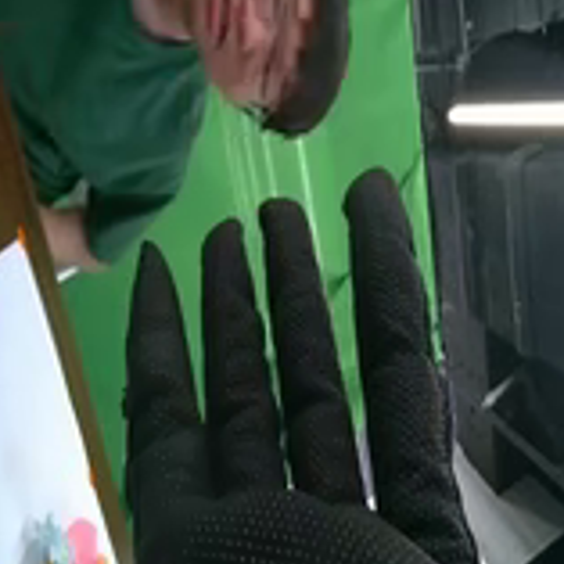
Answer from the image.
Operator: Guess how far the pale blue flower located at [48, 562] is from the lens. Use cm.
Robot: I'd estimate 28.5 centimeters.
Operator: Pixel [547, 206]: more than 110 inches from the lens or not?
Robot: no
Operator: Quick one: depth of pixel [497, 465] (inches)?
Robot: The camera is 121.5 inches from pixel [497, 465].
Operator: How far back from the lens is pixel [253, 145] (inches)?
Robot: Roughly 57.5 inches from the viewpoint.
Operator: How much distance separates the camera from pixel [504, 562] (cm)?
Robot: I'd estimate 279.4 centimeters.
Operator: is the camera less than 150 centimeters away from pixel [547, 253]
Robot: no
